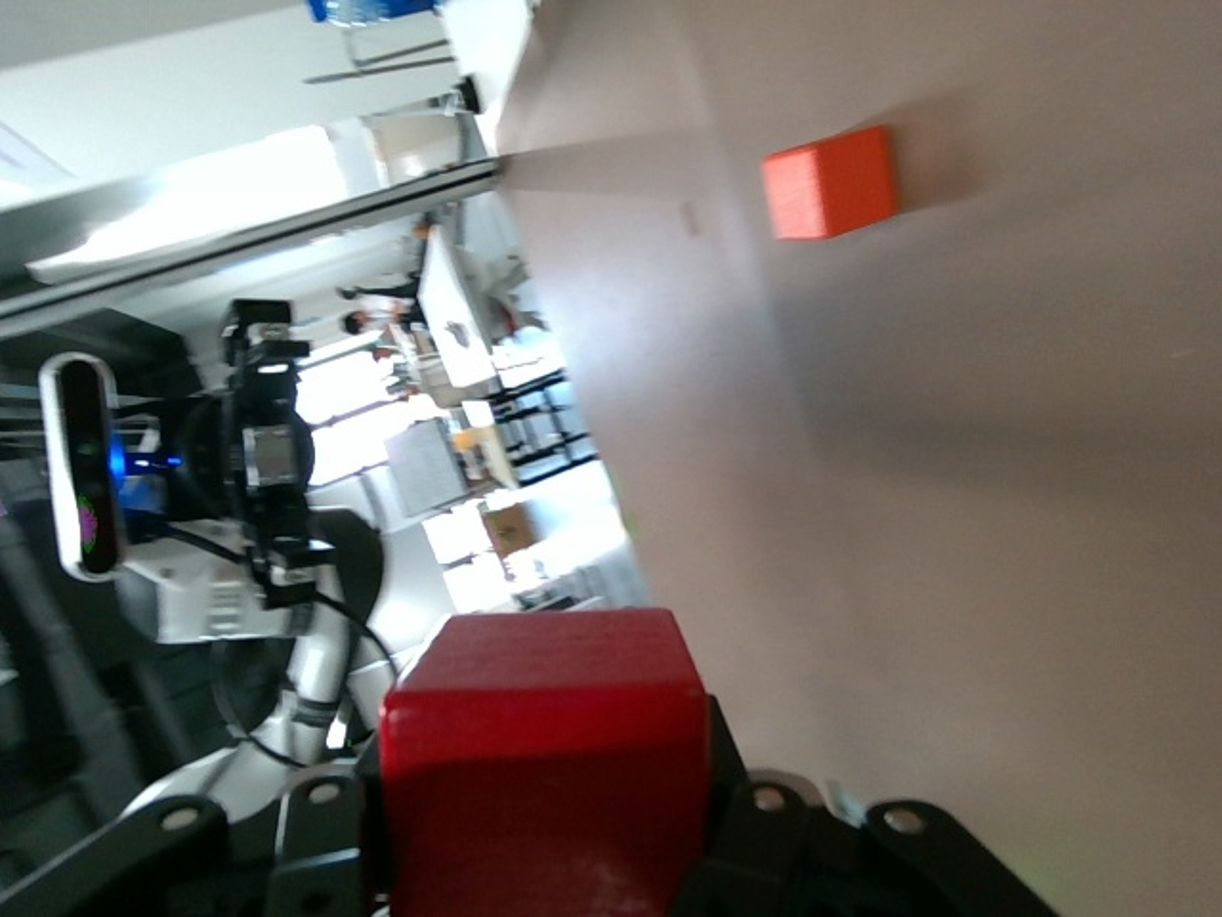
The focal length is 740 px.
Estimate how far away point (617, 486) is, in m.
1.27
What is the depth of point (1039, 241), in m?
0.33
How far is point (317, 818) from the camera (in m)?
0.11
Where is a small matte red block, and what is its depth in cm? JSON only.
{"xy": [829, 186], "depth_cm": 38.4}
